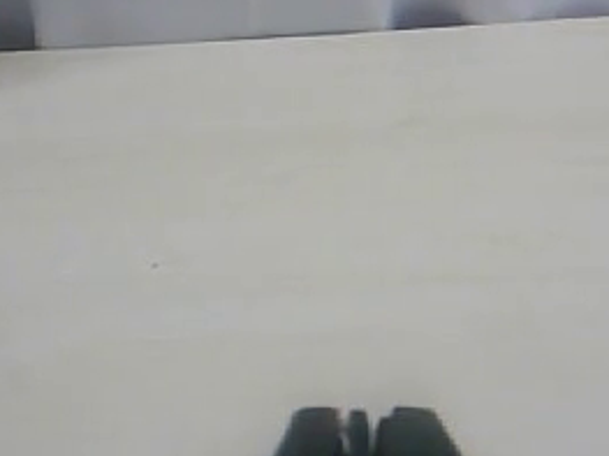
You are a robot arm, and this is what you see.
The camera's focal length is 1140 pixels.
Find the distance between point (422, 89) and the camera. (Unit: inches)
It's 24.0 inches away.

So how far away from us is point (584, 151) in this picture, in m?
It's roughly 0.540 meters from the lens.

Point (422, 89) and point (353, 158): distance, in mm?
roughly 82 millimeters

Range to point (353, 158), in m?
About 0.551 meters.

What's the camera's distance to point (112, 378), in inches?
Around 16.8 inches.

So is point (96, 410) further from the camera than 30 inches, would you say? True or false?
False.

